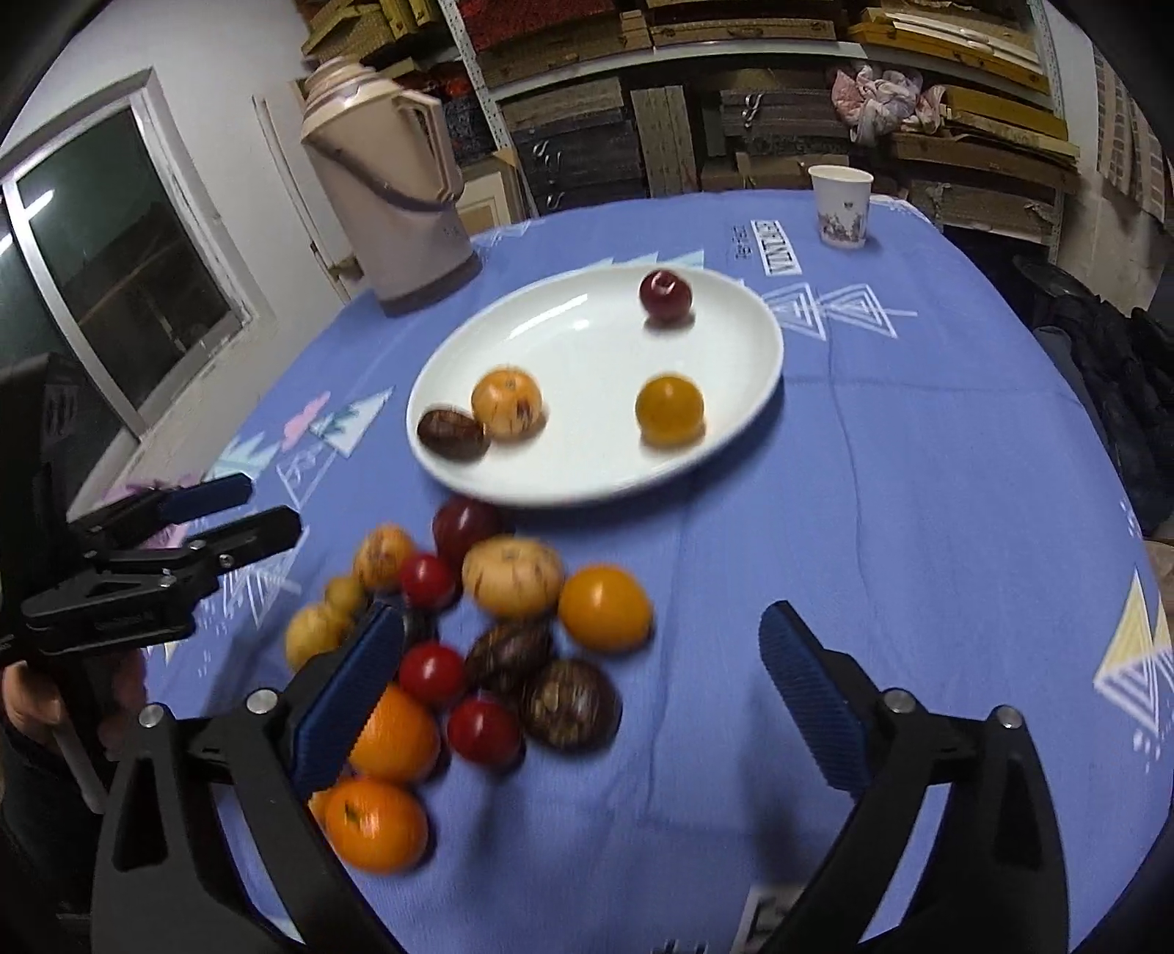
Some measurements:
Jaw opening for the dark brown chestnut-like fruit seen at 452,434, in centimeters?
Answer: Roughly 3.0cm.
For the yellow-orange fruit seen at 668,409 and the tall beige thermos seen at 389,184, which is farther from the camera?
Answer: I'd go with the tall beige thermos.
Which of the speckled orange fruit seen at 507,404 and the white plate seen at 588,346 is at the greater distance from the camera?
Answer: the white plate
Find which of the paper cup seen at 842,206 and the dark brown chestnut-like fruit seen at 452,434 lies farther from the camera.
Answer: I'd go with the paper cup.
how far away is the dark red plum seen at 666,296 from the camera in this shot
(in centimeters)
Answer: The dark red plum seen at 666,296 sits about 31.1cm away.
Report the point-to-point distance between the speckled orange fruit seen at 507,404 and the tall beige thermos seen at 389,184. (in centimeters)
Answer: Straight line: 37.4cm.
